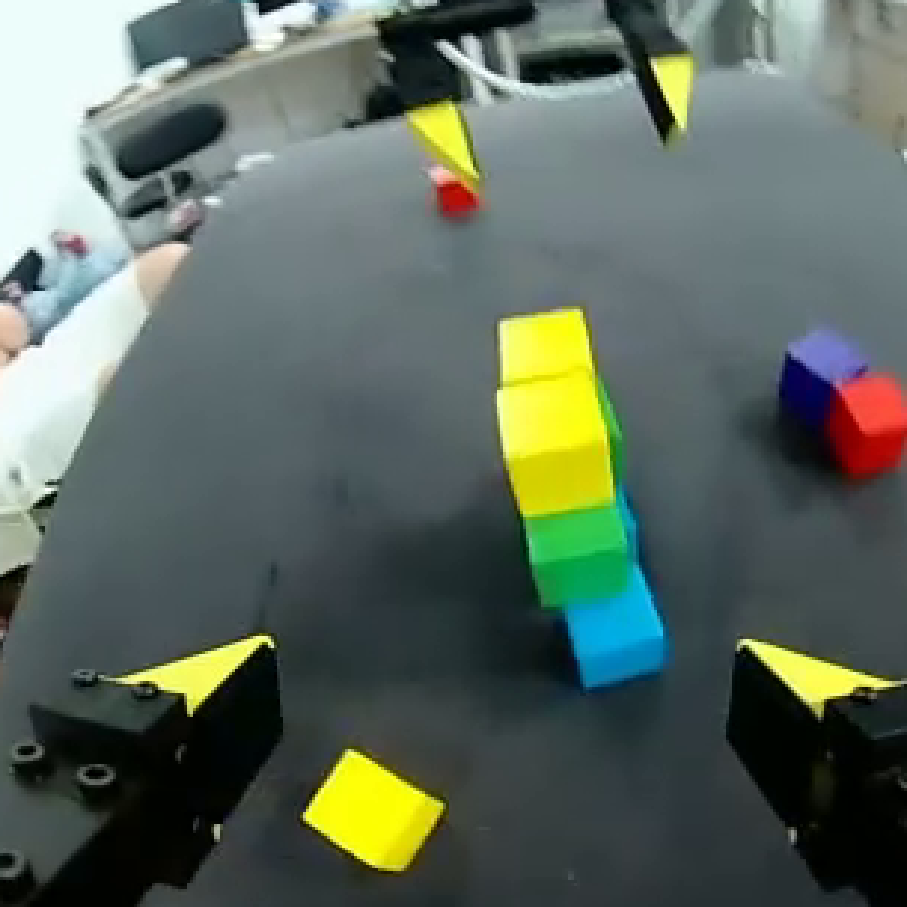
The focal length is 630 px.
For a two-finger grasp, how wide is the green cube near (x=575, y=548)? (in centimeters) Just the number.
3.1
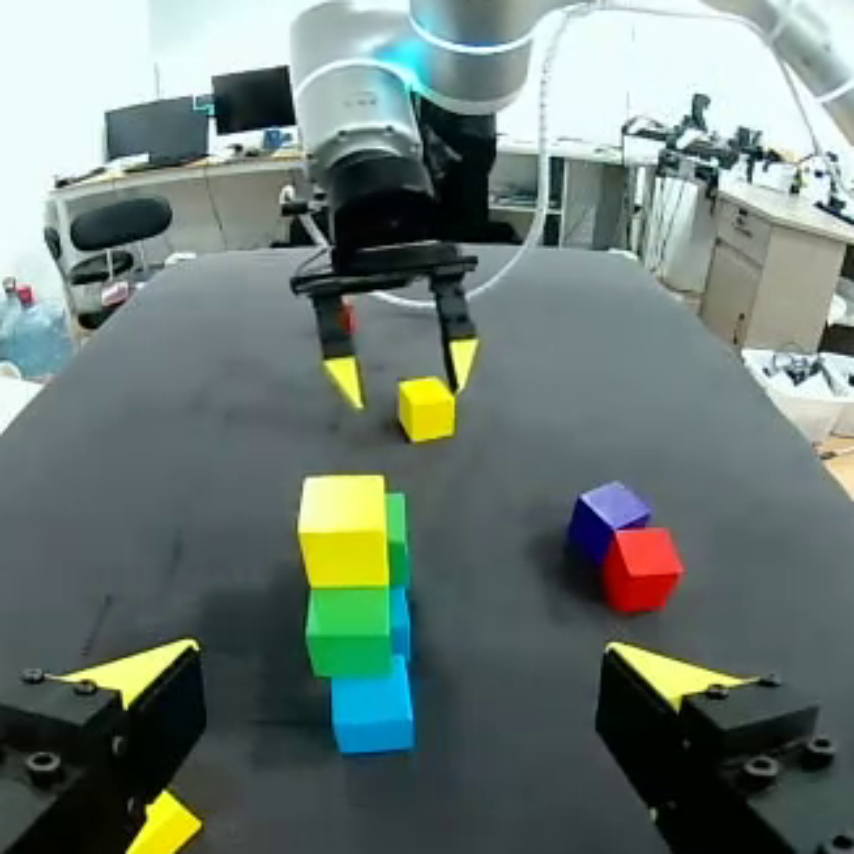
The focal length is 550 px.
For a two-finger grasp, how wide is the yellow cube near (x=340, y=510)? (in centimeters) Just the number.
3.0
